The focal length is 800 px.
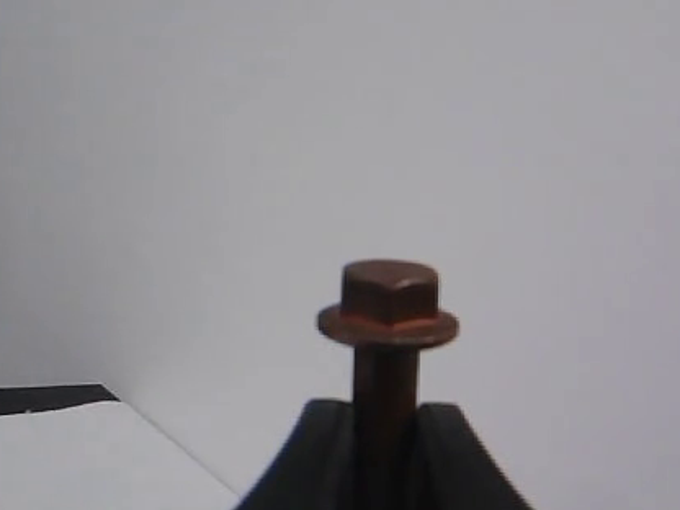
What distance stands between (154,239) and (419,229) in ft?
0.98

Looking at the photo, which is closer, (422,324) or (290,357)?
(422,324)

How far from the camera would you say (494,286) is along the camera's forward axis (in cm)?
74.6

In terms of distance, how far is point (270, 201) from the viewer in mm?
836

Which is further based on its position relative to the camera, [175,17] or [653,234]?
[175,17]

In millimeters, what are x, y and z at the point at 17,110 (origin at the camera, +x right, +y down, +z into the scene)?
(-368, -165, 941)

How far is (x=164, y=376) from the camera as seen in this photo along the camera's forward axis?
2.888 ft

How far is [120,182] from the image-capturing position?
89.9 cm

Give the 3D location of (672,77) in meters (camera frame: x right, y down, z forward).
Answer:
(0.281, -0.150, 0.676)

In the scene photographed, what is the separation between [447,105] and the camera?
75.9cm

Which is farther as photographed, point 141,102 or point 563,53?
point 141,102

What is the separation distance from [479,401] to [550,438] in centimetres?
7.1

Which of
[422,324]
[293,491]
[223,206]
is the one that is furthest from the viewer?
[223,206]

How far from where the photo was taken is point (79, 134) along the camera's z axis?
0.91m

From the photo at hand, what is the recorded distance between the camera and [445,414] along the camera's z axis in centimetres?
11.3

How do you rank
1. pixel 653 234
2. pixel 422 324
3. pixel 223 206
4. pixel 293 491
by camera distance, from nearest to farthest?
pixel 293 491 < pixel 422 324 < pixel 653 234 < pixel 223 206

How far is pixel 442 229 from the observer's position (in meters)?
0.77

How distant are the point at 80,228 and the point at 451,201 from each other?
0.42 m

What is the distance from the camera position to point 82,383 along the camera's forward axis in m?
0.91

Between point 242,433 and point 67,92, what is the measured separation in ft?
1.40

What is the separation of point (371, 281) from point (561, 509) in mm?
682

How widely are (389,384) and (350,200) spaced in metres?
0.70

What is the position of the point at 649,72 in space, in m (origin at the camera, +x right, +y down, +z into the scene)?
(0.265, -0.156, 0.683)
